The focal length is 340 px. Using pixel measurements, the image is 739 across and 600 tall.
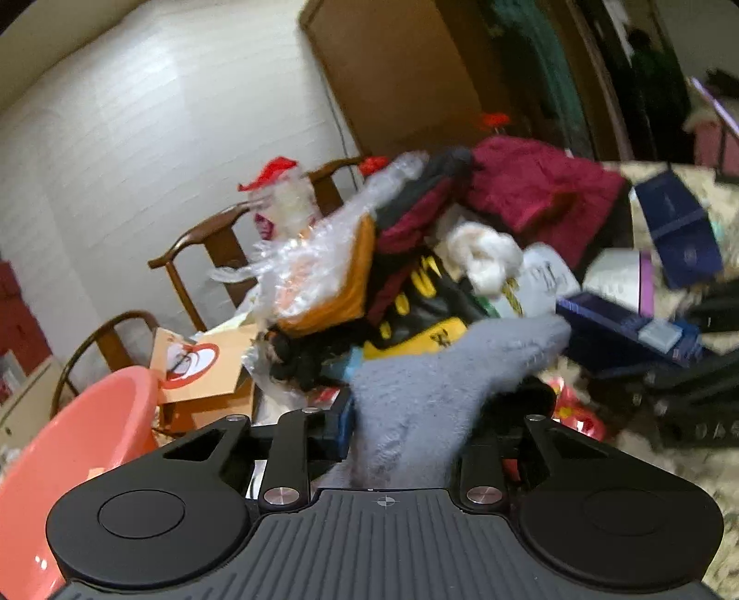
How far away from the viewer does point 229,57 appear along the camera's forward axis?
1.122 meters

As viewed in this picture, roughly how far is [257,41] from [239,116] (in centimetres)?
42.9

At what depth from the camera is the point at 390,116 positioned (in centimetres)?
123.7

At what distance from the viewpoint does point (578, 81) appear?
101.1cm

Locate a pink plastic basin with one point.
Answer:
(78, 447)

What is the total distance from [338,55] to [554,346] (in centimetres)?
162.2

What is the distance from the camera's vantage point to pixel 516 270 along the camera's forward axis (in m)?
0.240

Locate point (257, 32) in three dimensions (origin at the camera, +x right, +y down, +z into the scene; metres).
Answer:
(-0.600, -1.339, 1.152)

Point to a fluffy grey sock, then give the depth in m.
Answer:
(429, 383), 0.109 m

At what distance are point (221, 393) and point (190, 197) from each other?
1.323 metres

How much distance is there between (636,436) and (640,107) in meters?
3.041

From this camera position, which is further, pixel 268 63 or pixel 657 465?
pixel 268 63

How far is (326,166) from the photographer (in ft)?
4.202

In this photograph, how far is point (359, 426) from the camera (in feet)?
0.347

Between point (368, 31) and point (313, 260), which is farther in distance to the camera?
point (368, 31)

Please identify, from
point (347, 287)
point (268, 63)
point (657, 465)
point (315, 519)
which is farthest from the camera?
point (268, 63)

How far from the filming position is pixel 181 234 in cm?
124.2

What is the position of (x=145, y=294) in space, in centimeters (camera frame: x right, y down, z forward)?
(-102.8, -8.6, 123.4)

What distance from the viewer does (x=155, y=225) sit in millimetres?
1182
